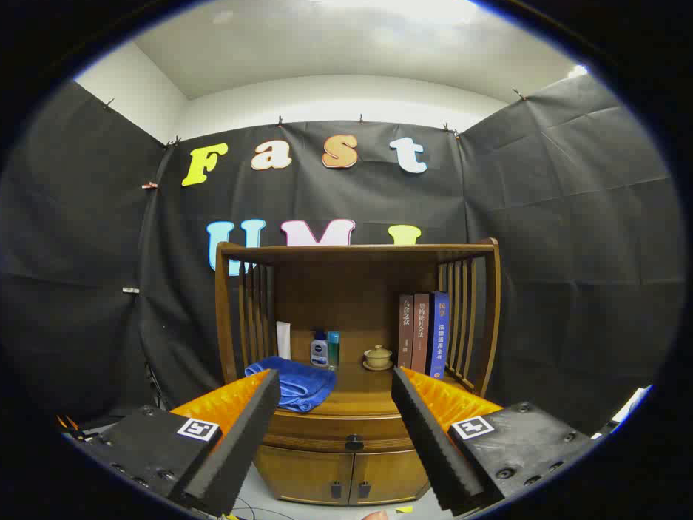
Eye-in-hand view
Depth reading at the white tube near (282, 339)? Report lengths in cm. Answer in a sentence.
That's 67.9 centimetres.
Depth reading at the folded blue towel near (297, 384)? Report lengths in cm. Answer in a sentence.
That's 44.9 centimetres.
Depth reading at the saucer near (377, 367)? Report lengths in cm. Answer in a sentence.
That's 64.5 centimetres.
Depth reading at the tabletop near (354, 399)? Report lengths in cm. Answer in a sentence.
That's 47.0 centimetres.
